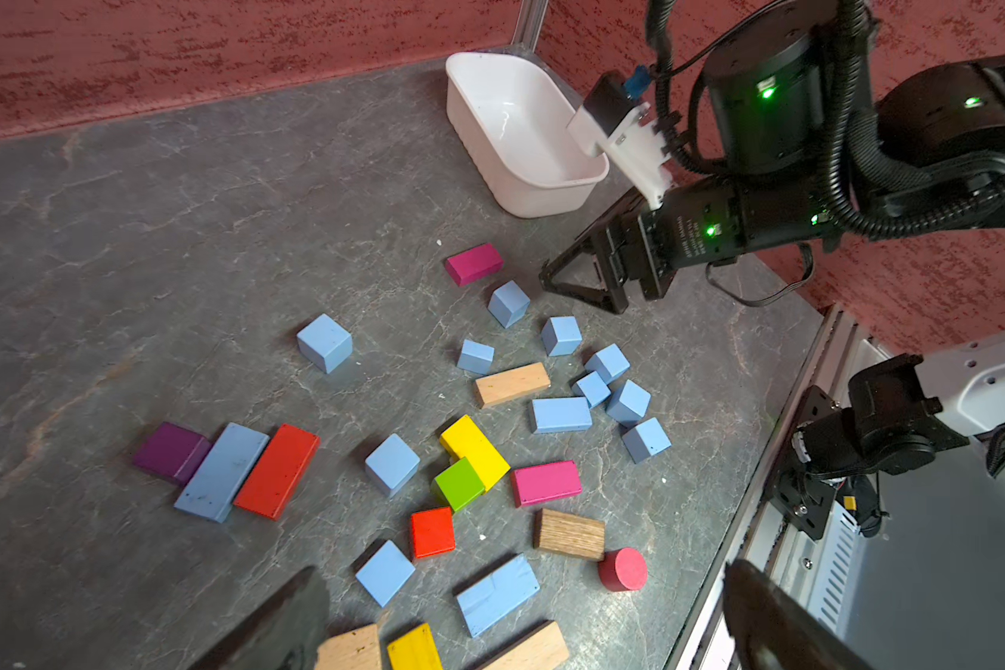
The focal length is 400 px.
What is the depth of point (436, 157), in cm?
53.6
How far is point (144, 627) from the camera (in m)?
0.247
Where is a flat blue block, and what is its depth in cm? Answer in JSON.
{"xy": [496, 595], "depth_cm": 30.3}
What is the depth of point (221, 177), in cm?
41.5
